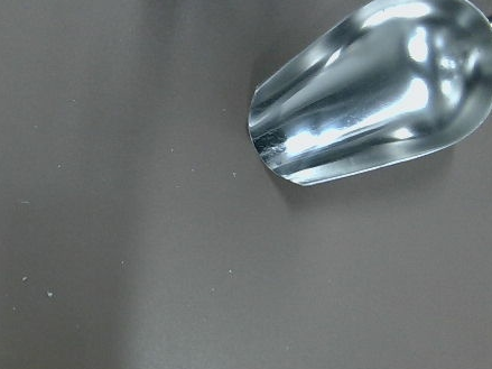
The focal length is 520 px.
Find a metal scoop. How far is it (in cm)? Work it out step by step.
Position in the image: (401, 80)
Endpoints: (371, 2), (419, 156)
Apparent size = sqrt((419 - 371)^2 + (156 - 2)^2) = 161 px
True size: about 9.8 cm
Depth = focal length * true size / apparent size = 520 * 9.8 / 161 = 31.7 cm
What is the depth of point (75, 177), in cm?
34.0
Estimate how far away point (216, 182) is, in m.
0.341
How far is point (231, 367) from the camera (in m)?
0.336
